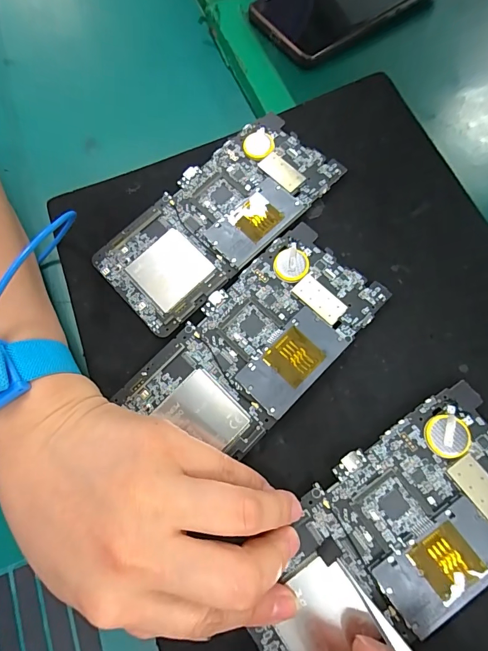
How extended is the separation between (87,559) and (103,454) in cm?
3.6

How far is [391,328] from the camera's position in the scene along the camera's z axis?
21.5cm

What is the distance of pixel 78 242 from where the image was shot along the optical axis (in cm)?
23.9

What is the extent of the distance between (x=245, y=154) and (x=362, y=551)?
0.235 metres

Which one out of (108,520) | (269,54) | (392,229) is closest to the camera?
(108,520)

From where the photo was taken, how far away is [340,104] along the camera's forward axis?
25.5 centimetres

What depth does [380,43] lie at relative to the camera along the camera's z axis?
30.7 centimetres

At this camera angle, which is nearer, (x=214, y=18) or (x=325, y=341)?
(x=325, y=341)

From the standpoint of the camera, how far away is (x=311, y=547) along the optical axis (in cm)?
18.7

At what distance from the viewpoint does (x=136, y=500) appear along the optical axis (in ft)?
0.465

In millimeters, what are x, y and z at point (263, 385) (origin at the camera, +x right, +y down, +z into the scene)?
(10, 32, 204)

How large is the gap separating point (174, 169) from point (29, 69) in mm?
406

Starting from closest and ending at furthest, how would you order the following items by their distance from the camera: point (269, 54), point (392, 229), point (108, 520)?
point (108, 520) < point (392, 229) < point (269, 54)

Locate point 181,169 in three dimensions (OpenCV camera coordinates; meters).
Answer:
(-0.042, -0.105, 0.249)

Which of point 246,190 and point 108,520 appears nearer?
point 108,520

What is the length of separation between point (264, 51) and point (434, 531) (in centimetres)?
33.7

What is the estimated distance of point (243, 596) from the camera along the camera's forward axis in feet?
0.456

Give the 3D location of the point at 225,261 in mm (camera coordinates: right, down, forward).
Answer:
(-11, -39, 228)

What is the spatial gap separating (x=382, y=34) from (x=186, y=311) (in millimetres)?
281

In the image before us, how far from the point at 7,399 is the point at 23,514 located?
48mm

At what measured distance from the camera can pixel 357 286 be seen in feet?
0.718

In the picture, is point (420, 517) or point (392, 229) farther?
point (392, 229)

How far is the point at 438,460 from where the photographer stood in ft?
0.629
